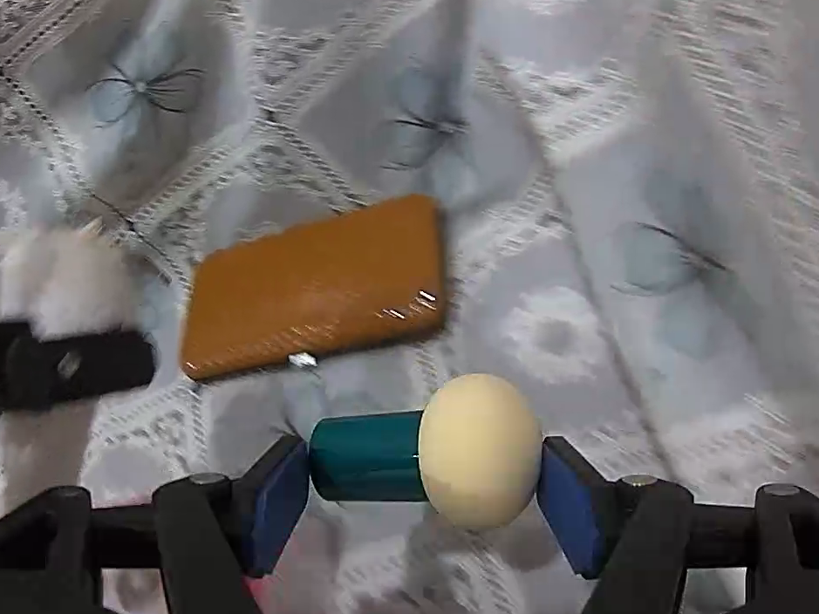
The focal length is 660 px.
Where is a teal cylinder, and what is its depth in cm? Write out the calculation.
Position in the image: (366, 460)
Opposite edges: (364, 415), (369, 502)
Span in the image = √((369 − 364)² + (502 − 415)²) = 87 px
True span ≈ 2.1 cm
Distance from the camera = focal length × true span / span in the image = 660 × 2.1 / 87 = 15.9 cm
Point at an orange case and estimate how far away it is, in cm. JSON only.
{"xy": [318, 286], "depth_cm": 33.2}
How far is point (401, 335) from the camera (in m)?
0.307
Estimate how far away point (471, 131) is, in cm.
30.9
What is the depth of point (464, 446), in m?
0.133
